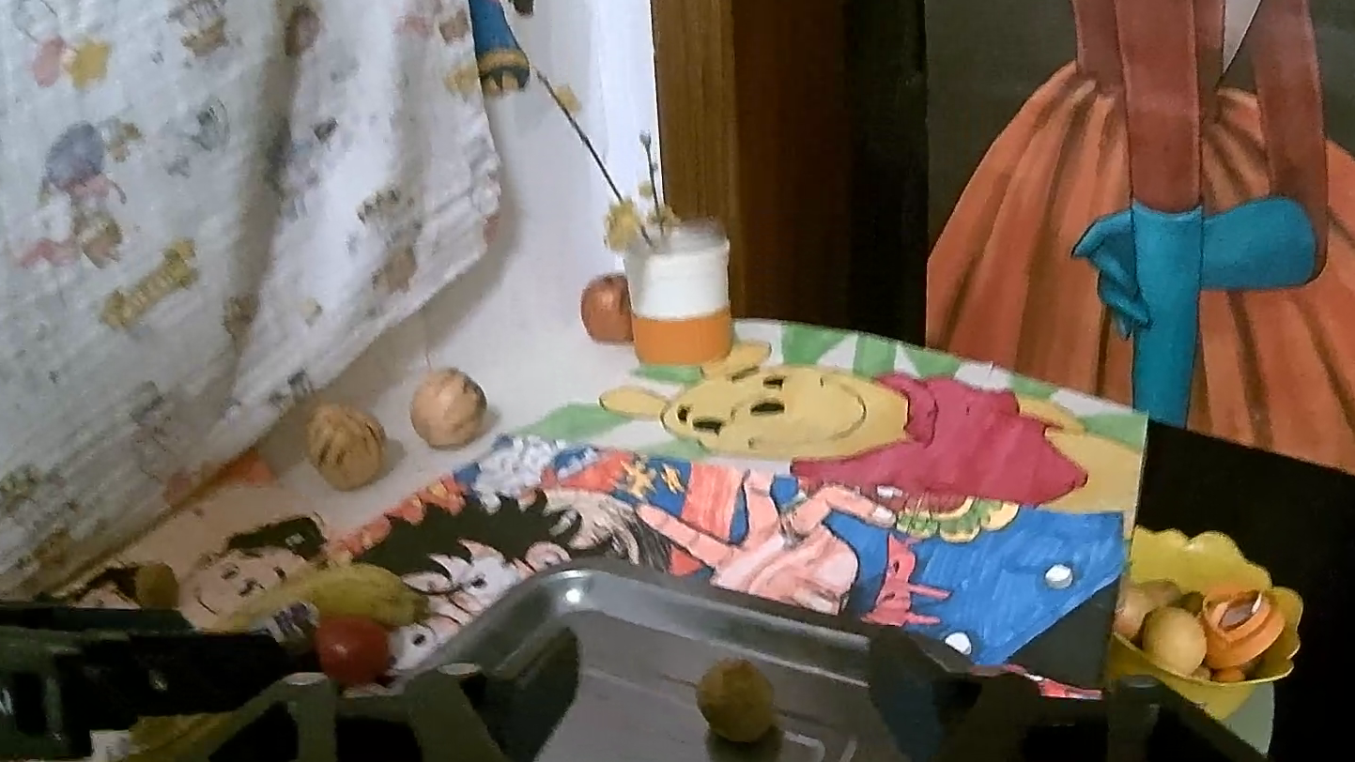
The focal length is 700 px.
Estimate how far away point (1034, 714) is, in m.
0.08
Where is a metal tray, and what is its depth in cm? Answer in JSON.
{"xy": [633, 757], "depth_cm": 22.9}
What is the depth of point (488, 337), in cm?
56.0
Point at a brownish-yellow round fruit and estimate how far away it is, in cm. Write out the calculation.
Location: (732, 690)
Opposite edges: (706, 720), (769, 683)
Apparent span = sqrt((769 - 706)^2 + (720 - 683)^2) = 73 px
True span: about 2.5 cm
Distance = focal length * true span / apparent span = 700 * 2.5 / 73 = 24.0 cm
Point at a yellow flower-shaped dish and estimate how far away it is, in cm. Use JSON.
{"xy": [1208, 562], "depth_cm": 54.2}
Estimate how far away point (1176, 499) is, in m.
0.64
